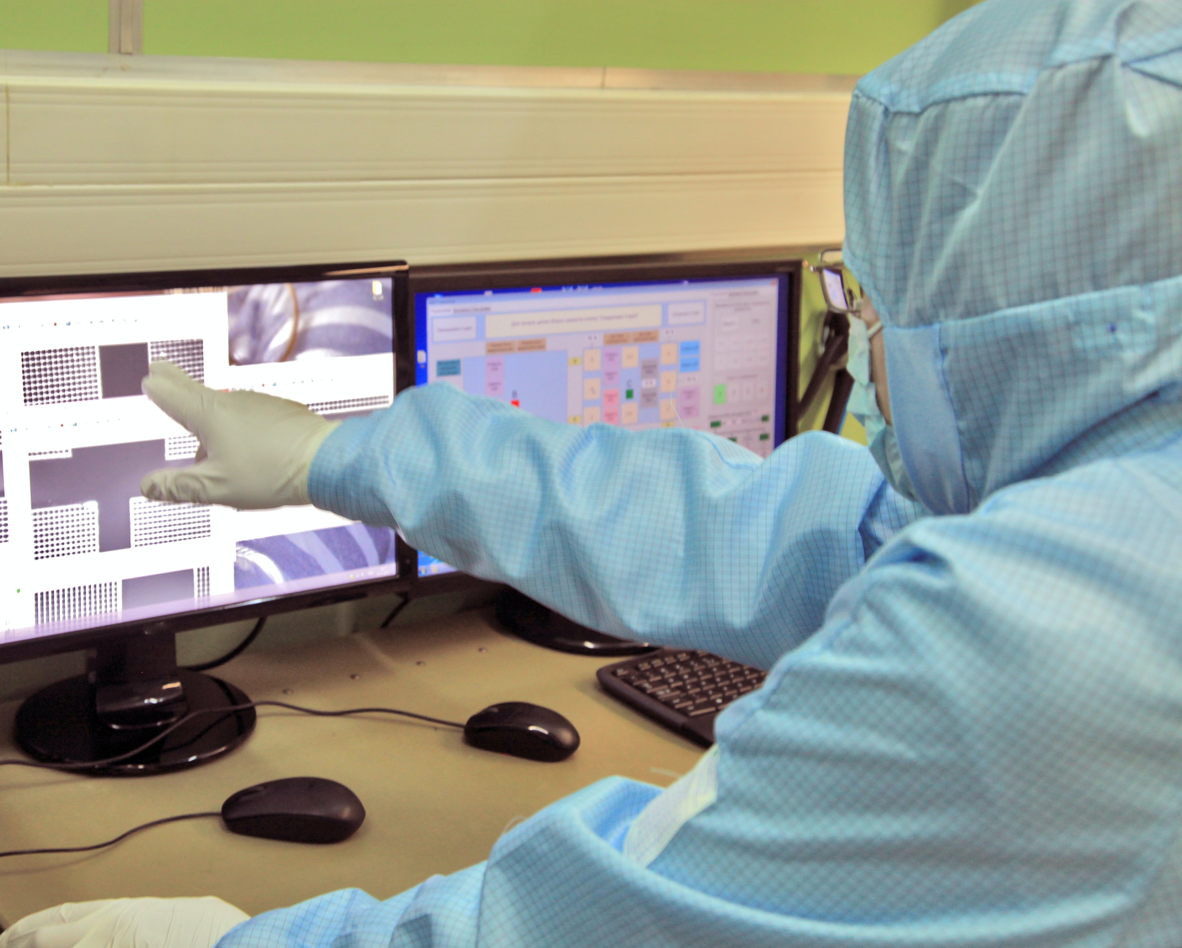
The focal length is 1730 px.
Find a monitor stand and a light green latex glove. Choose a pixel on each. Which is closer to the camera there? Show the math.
Monitor stand: at (134, 711), depth ~ 155.6 cm
Light green latex glove: at (234, 445), depth ~ 141.3 cm
Comparison: 141.3 < 155.6
Answer: light green latex glove
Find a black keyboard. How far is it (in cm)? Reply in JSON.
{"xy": [681, 688], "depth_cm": 166.9}
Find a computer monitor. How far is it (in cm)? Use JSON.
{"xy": [616, 343], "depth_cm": 176.7}
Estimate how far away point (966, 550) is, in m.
1.040
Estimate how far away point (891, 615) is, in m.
1.047
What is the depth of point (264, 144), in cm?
159.2
